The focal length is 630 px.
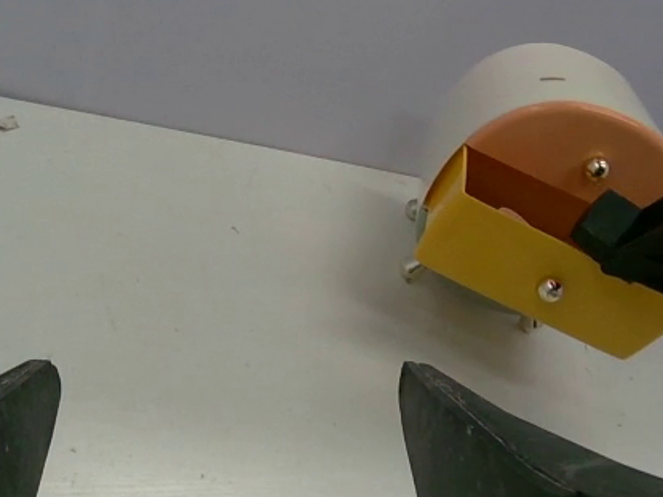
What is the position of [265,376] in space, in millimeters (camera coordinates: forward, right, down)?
(536, -57, 111)

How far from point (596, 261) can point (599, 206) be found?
0.145 ft

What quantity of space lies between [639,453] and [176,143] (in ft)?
1.984

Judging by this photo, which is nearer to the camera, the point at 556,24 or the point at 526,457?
the point at 526,457

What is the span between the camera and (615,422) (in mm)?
692

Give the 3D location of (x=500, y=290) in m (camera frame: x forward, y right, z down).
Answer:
(0.577, 0.148, 0.038)

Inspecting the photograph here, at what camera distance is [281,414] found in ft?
1.682

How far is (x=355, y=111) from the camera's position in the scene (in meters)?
0.818

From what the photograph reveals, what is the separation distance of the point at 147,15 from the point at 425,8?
0.310 meters

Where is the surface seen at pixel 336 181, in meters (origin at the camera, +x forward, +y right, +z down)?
(0.819, 0.004, -0.084)

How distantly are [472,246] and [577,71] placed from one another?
229mm

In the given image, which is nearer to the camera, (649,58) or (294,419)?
(294,419)

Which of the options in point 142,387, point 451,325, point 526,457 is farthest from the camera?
point 451,325

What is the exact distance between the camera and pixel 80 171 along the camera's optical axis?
2.066 ft

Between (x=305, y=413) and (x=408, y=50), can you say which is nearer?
(x=305, y=413)

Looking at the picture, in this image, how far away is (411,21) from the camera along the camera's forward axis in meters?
0.754

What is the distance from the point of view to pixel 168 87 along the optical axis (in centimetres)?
72.3

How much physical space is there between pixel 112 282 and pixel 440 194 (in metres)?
0.315

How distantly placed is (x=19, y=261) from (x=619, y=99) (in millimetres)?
560

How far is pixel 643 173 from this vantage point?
0.610 metres

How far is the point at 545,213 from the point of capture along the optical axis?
64.3 cm

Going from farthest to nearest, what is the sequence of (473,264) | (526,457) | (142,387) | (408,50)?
1. (408,50)
2. (473,264)
3. (142,387)
4. (526,457)

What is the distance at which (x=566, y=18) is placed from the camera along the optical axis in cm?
80.8
